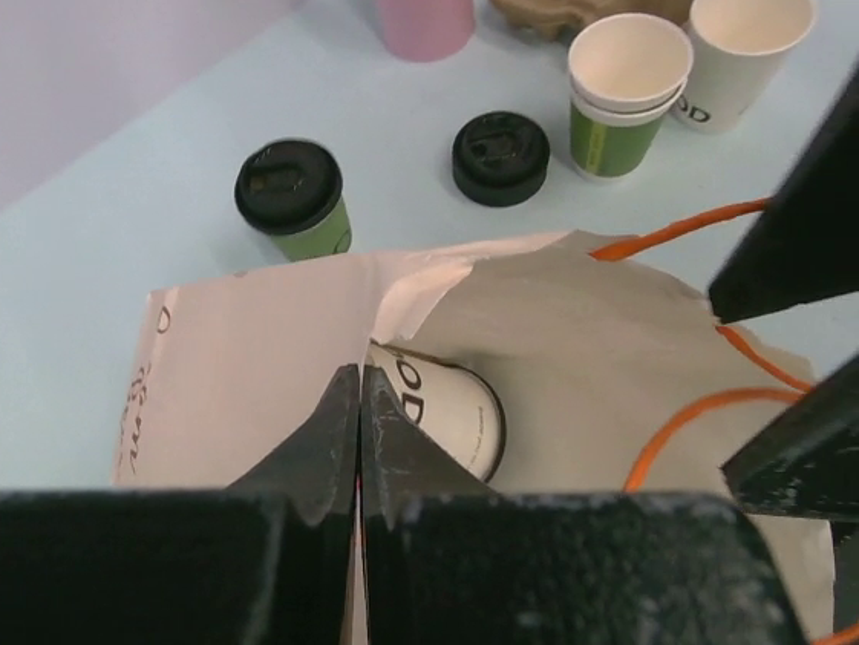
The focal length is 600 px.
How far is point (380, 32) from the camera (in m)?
0.686
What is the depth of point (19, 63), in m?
0.596
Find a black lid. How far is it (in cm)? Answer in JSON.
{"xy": [499, 152], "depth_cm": 53.9}
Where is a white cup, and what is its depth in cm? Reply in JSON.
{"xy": [747, 17], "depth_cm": 49.0}
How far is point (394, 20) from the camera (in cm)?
62.8
